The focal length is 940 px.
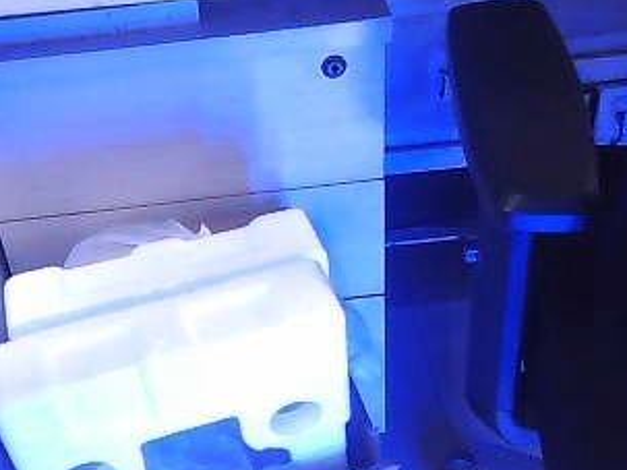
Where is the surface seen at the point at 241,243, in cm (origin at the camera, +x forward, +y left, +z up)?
(73.5, 5.7, -0.7)

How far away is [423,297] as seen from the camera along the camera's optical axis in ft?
4.619

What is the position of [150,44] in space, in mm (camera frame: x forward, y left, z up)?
(806, 142, 166)

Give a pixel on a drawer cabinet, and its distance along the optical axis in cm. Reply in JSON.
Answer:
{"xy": [174, 135], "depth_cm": 86.4}

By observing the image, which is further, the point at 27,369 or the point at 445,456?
the point at 445,456

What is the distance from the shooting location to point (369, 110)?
0.903 meters

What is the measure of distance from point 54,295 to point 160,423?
0.417ft

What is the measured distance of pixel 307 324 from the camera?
66.4 centimetres

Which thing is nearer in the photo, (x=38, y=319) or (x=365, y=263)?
(x=38, y=319)

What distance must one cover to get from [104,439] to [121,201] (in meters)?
0.296

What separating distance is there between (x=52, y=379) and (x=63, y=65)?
0.301m

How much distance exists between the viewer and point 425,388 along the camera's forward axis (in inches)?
50.07

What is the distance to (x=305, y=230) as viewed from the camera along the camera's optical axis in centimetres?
74.5

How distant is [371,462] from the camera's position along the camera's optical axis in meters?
0.813

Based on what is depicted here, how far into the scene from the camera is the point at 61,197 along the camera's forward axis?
0.877 meters

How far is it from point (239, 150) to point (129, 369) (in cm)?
31.8

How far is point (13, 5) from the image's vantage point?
0.610 m

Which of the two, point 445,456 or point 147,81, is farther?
point 445,456
